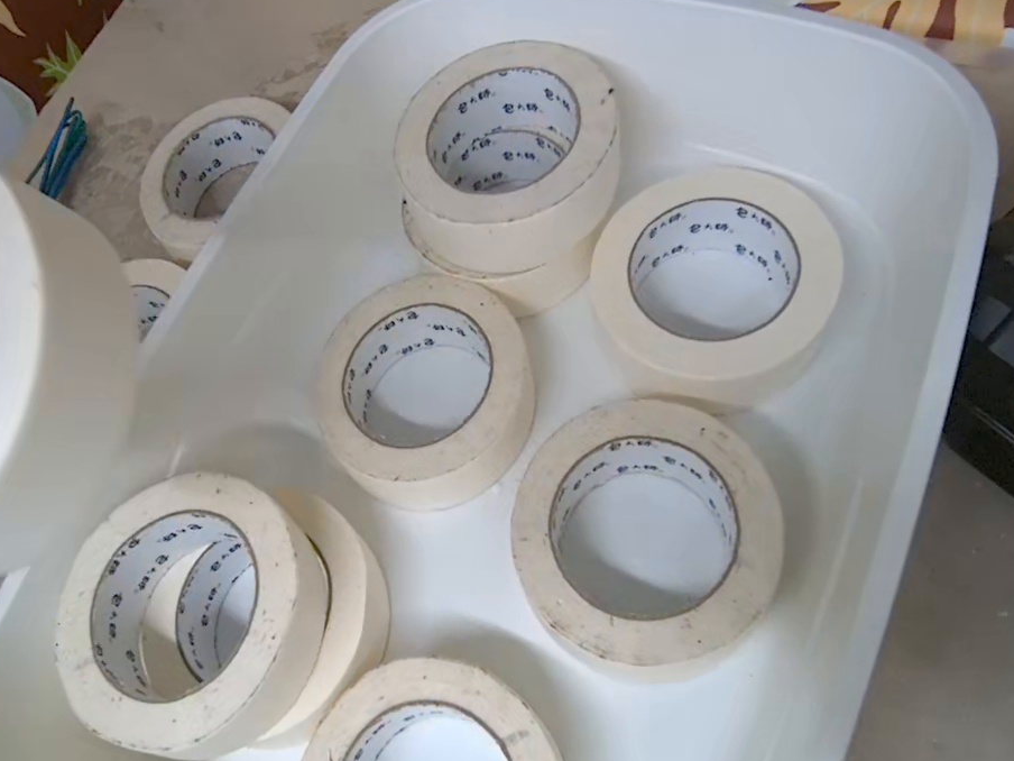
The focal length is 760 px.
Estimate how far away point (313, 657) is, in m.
0.339
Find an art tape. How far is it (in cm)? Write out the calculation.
Location: (647, 438)
Endpoints: (541, 446), (752, 627)
Apparent span = sqrt((752 - 541)^2 + (627 - 446)^2) = 278 px
Actual span ≈ 11.6 cm
Distance from the camera = focal length * actual span / apparent span = 760 * 11.6 / 278 = 31.7 cm
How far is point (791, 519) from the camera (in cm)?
35.1
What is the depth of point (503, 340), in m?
0.385
